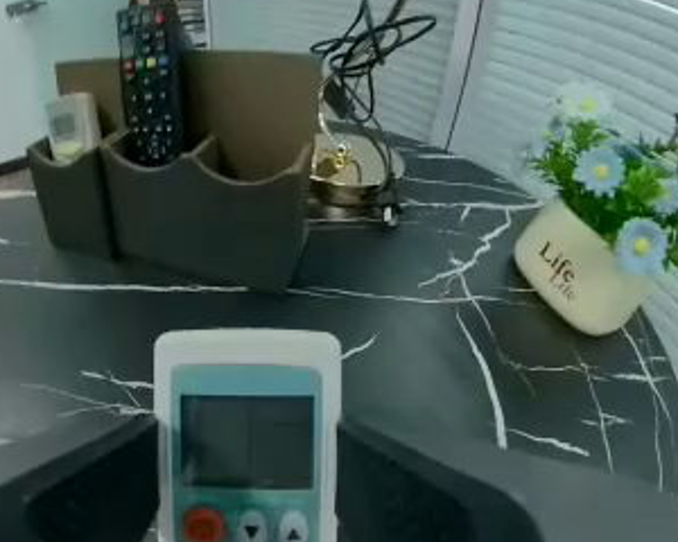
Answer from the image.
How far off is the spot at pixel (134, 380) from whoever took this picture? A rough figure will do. 19 centimeters
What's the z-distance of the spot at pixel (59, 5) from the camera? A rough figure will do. 115 centimeters
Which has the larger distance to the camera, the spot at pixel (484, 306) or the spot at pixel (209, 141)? the spot at pixel (484, 306)
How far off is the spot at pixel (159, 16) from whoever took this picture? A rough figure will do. 18 centimeters
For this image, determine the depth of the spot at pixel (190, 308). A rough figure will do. 24 centimeters
